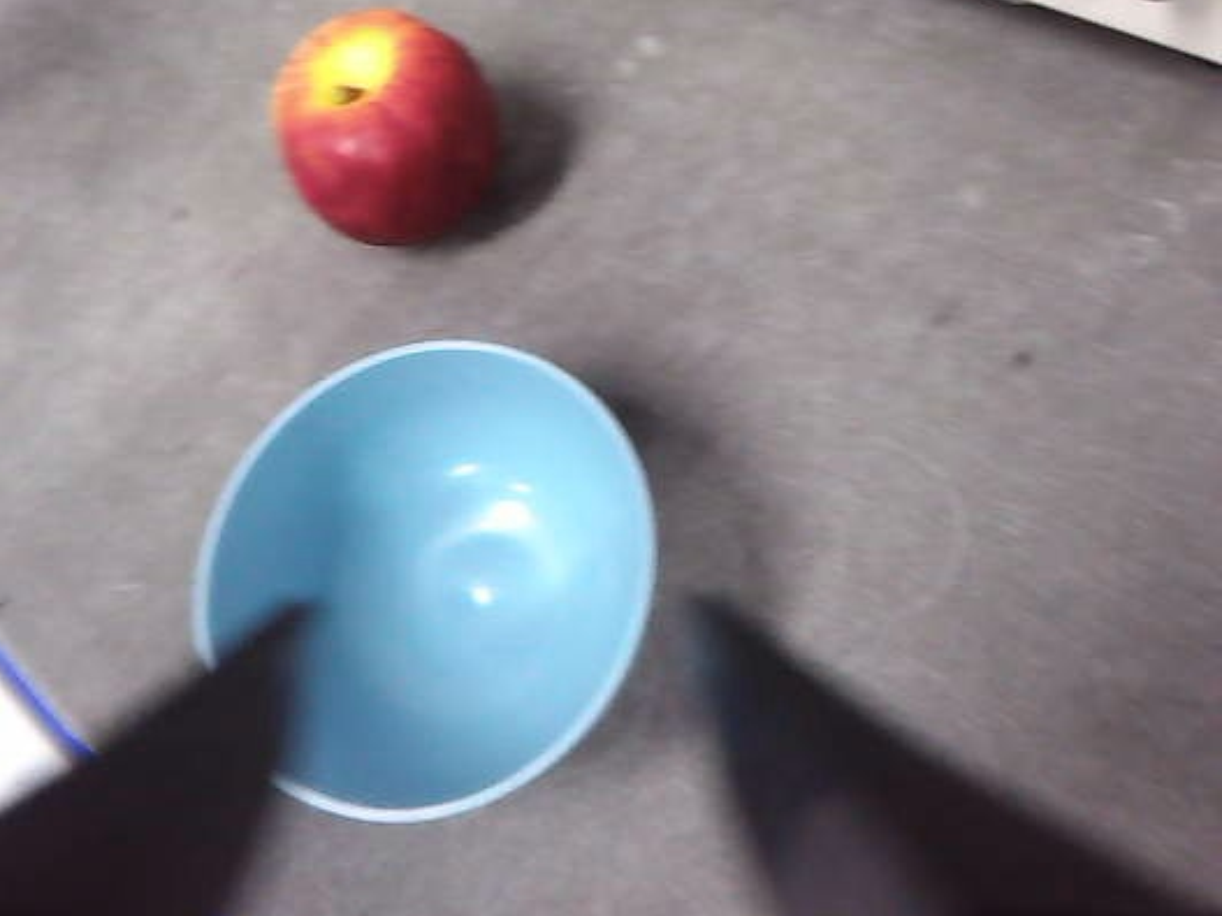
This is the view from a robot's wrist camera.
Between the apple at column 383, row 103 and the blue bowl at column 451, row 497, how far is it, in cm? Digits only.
12.3

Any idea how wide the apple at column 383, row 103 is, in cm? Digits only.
6.9

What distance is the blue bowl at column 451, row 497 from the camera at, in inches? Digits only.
12.3

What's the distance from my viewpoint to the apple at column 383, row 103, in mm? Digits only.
323

